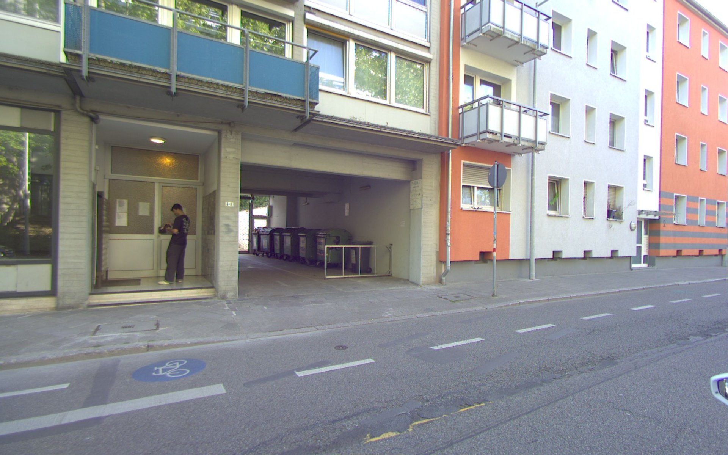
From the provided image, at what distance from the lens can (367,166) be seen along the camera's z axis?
33.0 ft

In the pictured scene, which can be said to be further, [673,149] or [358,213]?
[673,149]

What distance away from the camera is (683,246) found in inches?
727

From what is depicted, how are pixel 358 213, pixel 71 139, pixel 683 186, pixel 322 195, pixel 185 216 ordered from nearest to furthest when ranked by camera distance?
1. pixel 71 139
2. pixel 185 216
3. pixel 358 213
4. pixel 322 195
5. pixel 683 186

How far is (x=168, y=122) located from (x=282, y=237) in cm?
985

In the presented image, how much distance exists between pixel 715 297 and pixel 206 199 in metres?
13.3

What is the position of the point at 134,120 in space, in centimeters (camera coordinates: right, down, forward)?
(-442, -202, 712)

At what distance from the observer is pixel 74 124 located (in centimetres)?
643

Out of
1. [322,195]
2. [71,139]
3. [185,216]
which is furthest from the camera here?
[322,195]

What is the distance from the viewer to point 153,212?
922 centimetres

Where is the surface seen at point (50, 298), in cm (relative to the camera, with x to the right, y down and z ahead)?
(-540, 113, 637)

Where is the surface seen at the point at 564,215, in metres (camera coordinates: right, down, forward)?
(7.12, -0.50, 13.44)

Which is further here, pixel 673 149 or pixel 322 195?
pixel 673 149

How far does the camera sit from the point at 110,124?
7368mm

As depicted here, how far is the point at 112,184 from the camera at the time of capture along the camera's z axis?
883 cm

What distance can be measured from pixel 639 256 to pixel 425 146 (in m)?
13.6

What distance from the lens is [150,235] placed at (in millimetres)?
9199

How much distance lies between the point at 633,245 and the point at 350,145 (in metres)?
14.1

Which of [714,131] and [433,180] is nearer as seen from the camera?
[433,180]

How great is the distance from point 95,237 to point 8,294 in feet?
5.27

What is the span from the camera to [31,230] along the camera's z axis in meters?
16.8

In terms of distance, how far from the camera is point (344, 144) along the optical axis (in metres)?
9.12

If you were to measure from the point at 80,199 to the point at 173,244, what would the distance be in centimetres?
204
